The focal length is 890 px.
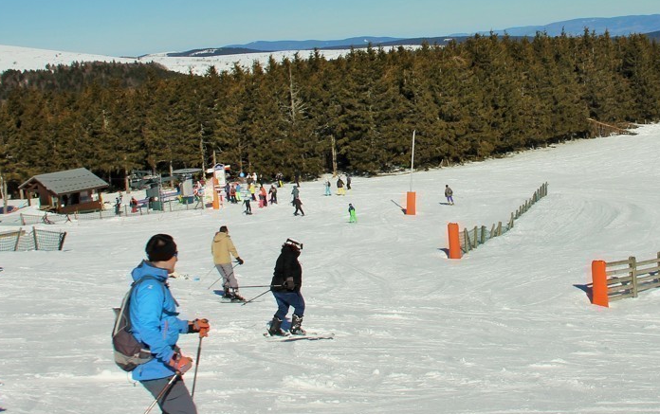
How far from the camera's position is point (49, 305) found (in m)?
16.6

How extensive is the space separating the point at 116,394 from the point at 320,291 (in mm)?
11479

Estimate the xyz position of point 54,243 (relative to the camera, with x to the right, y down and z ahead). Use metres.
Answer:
(-10.07, 1.38, 33.99)

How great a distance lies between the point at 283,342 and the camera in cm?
1265

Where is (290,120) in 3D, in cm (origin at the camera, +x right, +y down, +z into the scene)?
(-305, -689, 7168)

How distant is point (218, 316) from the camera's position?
14.8 metres

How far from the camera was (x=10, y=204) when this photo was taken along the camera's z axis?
79648mm

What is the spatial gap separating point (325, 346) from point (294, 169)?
55424 mm

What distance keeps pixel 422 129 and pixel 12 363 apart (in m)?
58.8

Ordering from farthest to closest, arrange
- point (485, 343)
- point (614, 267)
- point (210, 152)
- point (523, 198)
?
1. point (210, 152)
2. point (523, 198)
3. point (614, 267)
4. point (485, 343)

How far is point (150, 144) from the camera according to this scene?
77.9 m

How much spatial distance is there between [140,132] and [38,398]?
233ft

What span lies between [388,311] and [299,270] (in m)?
4.17

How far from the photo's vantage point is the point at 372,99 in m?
68.2

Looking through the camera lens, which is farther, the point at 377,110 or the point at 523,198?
the point at 377,110

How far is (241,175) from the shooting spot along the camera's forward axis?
6874 cm

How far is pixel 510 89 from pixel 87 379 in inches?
2747

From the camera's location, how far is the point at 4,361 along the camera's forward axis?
11061 millimetres

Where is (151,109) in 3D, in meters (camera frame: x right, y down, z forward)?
(-15.33, -8.45, 79.21)

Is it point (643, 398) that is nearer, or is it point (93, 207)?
point (643, 398)

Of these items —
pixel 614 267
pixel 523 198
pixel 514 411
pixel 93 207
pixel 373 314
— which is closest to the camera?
pixel 514 411

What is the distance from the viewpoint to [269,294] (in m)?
18.3

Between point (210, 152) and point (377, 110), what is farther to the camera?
point (210, 152)
